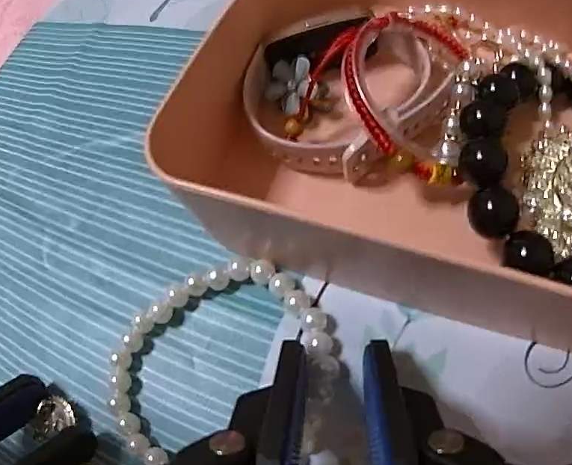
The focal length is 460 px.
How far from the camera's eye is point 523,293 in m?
0.089

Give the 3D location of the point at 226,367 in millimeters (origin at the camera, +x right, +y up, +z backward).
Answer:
(-19, -41, -135)

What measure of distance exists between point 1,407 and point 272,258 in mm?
103

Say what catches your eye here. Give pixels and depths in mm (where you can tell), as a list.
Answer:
- black bead bracelet [489,161]
- pink box [242,214]: 110 mm

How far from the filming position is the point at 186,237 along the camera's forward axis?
0.506 feet

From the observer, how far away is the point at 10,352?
150 mm

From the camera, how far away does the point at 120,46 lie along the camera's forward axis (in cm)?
20.2

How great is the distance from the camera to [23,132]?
0.193m

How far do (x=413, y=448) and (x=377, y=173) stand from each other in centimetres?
9.4

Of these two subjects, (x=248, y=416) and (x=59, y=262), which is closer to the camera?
(x=248, y=416)

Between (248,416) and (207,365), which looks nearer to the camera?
(248,416)

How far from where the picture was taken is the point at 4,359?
149mm

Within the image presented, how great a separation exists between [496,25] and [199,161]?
0.432 feet

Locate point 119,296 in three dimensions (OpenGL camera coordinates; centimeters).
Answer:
(-5.8, -2.2, -15.0)

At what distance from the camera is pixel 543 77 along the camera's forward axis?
5.23 inches

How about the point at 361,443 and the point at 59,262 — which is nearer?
the point at 361,443

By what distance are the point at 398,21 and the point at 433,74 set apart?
0.073 ft

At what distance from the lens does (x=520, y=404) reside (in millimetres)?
114
